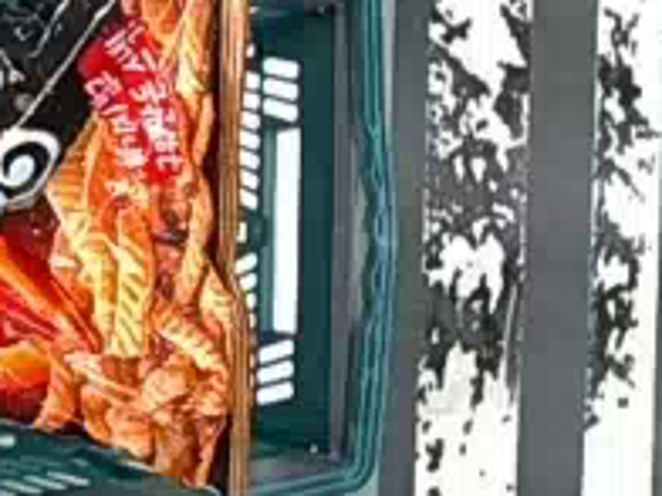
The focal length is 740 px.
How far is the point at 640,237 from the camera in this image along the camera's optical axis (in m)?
2.534

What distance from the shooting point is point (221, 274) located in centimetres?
23.1

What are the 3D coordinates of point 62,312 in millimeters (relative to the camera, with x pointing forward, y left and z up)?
(202, 78, -19)

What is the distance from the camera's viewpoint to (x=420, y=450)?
5.939 feet

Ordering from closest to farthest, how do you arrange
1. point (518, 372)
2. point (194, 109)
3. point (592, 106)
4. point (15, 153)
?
point (15, 153) → point (194, 109) → point (518, 372) → point (592, 106)

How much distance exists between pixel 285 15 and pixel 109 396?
22.5 centimetres

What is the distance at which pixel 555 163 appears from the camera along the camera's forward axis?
7.216 ft

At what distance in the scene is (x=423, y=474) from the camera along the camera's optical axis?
1823 millimetres

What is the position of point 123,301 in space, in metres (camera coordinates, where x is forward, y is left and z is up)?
(0.211, 0.062, -0.016)

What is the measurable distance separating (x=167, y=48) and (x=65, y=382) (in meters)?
0.104

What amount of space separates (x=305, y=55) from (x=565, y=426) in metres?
2.062

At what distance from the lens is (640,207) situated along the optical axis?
2.534m

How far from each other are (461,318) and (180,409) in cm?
174.2

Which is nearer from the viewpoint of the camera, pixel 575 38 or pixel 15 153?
pixel 15 153

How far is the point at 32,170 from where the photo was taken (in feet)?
0.654

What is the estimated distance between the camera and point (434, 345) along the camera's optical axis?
1.844m

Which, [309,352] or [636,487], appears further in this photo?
[636,487]

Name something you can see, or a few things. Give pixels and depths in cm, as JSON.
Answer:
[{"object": "black-and-orange snack bag", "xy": [133, 261], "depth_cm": 21.3}]
